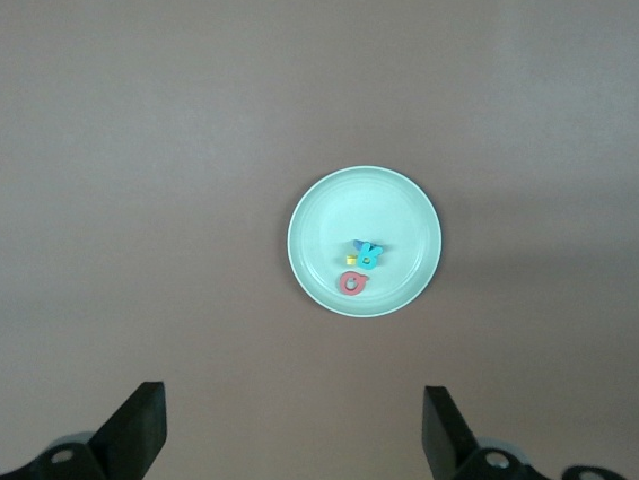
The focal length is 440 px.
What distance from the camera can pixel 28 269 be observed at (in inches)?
24.34

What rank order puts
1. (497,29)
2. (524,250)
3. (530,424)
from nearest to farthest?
(497,29)
(524,250)
(530,424)

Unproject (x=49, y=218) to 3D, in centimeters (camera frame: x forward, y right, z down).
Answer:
(60.5, -37.5, -3.0)

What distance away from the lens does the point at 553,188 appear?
0.575 meters

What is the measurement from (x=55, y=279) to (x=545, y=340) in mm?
698

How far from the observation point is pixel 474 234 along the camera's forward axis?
589 millimetres

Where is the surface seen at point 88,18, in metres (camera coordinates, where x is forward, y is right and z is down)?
(0.561, -0.297, -0.284)

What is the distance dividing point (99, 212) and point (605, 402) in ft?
2.510

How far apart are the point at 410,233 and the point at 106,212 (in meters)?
0.416

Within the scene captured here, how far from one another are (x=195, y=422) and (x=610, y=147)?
0.693 m

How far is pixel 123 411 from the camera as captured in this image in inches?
4.97

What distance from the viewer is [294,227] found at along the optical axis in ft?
1.883

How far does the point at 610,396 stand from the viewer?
619 mm

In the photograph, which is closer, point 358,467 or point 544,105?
point 544,105

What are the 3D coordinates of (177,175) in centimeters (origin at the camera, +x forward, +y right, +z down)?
(59.0, -19.1, -8.7)

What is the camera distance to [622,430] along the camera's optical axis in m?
0.627

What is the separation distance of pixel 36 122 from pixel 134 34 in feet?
0.586

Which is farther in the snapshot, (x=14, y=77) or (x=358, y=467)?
(x=358, y=467)

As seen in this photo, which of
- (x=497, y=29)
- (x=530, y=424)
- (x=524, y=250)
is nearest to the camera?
(x=497, y=29)

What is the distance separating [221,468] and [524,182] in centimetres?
60.1

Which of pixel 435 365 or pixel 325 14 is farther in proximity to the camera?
pixel 435 365

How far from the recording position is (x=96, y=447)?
0.374ft

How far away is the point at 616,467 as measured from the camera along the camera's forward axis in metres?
0.636
